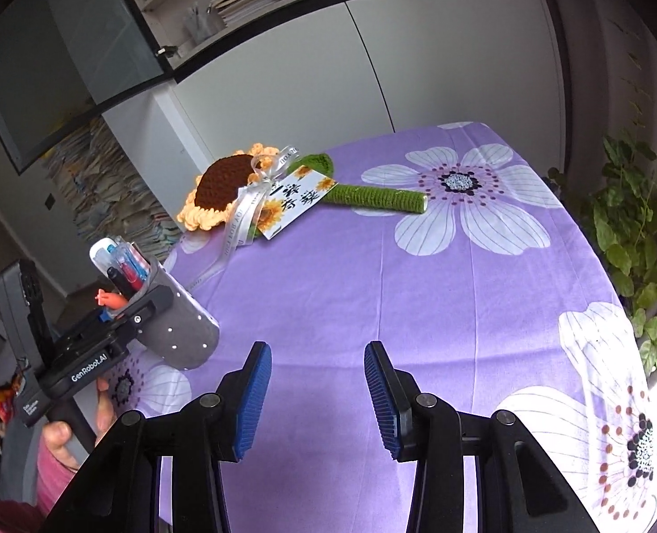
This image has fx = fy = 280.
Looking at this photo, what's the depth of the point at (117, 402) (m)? Its depth is about 0.232 m.
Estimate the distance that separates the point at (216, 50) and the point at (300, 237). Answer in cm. Somewhere around 63.4 cm.
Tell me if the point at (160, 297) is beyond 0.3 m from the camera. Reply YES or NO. NO
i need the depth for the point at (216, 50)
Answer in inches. Approximately 20.4 in.
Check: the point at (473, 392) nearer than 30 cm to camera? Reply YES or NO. YES
